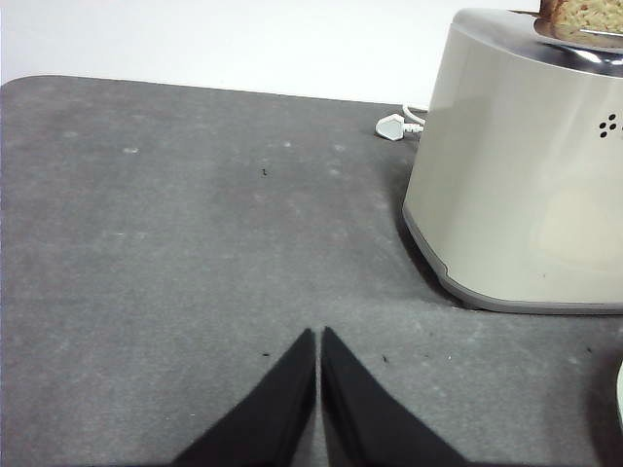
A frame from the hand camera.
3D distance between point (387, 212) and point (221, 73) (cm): 40.5
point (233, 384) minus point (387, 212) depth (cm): -18.4
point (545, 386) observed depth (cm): 27.5
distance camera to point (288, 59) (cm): 68.9
